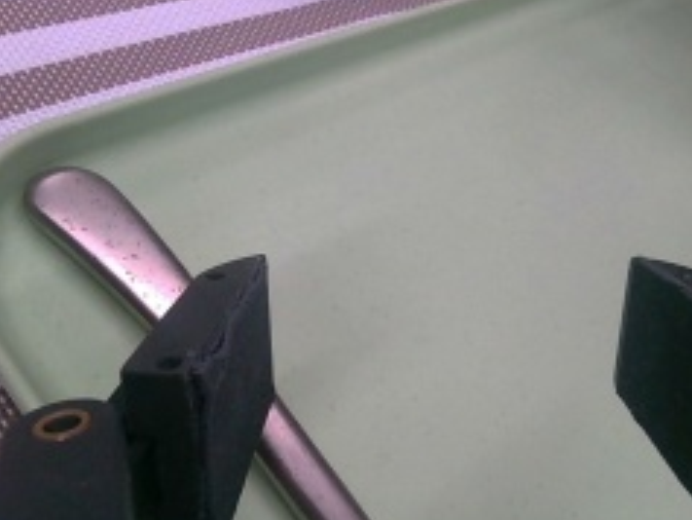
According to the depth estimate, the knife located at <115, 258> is 13.7 cm from the camera.
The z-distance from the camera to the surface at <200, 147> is 16.5 cm.
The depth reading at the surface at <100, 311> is 13.6 cm.
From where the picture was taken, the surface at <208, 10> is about 19.4 cm away.
